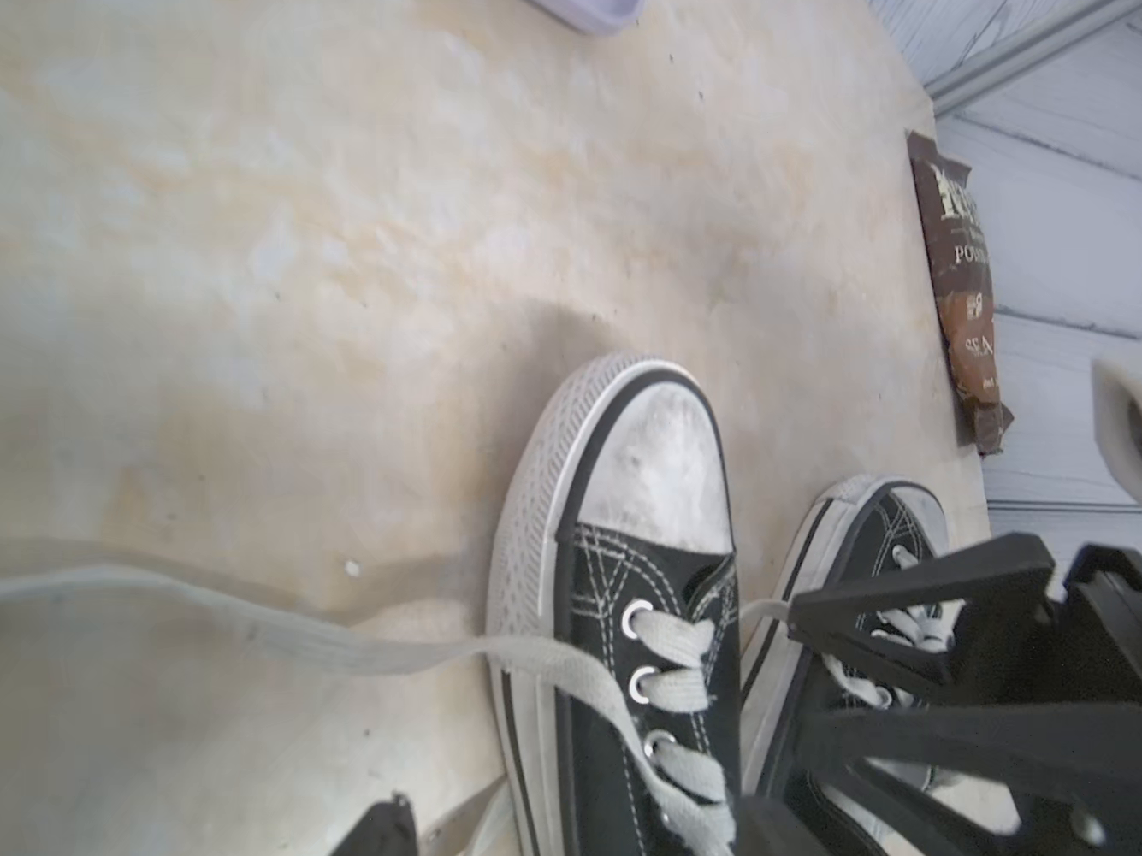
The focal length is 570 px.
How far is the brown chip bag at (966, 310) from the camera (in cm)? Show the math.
True size ≈ 27.3 cm
Edge pixels: (939, 153), (992, 453)
Size in the image = √((992 - 939)² + (453 - 153)²) = 305 px
Depth = focal length × true size / size in the image = 570 × 27.3 / 305 = 51.0 cm
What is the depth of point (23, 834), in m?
0.091
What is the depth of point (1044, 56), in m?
0.574
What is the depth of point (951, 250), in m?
0.523
